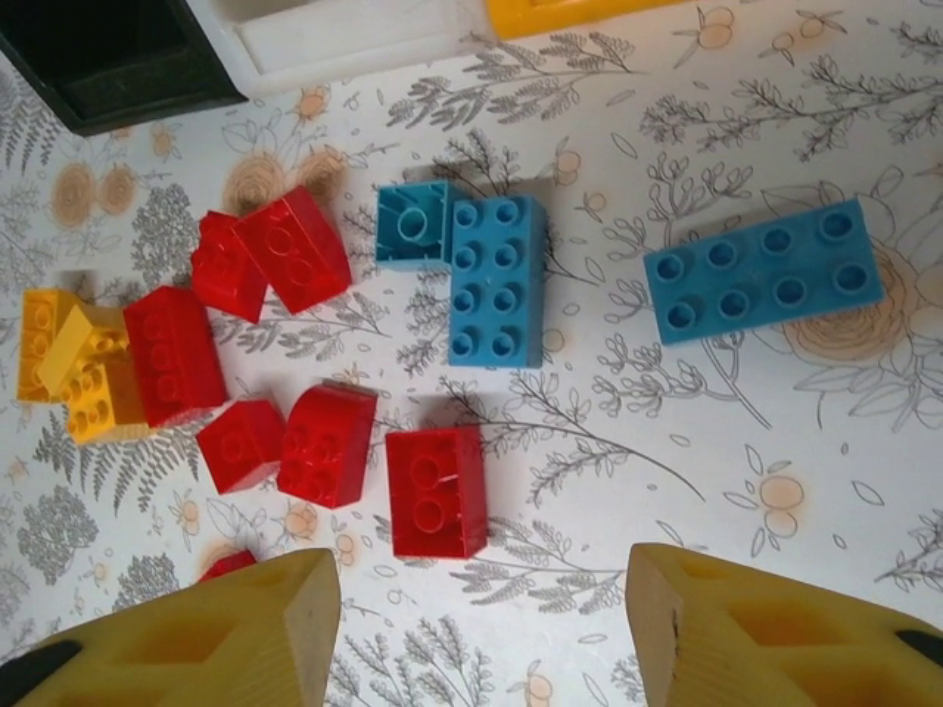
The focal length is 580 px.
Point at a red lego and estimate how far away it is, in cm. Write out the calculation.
Pixel: (436, 470)
Endpoints: (433, 430), (441, 558)
Span in pixels = sqrt((441 - 433)^2 + (558 - 430)^2) = 128 px
Real span: about 4.7 cm
Distance = focal length * real span / span in pixels = 580 * 4.7 / 128 = 21.3 cm
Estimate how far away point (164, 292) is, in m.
0.278
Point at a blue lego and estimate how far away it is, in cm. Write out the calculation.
Pixel: (800, 265)
Endpoints: (749, 227), (774, 323)
Span in pixels = sqrt((774 - 749)^2 + (323 - 227)^2) = 99 px
Real span: about 3.1 cm
Distance = focal length * real span / span in pixels = 580 * 3.1 / 99 = 18.2 cm
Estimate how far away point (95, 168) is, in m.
0.340
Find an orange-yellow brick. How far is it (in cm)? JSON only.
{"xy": [47, 308], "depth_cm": 31.4}
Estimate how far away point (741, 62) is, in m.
0.200
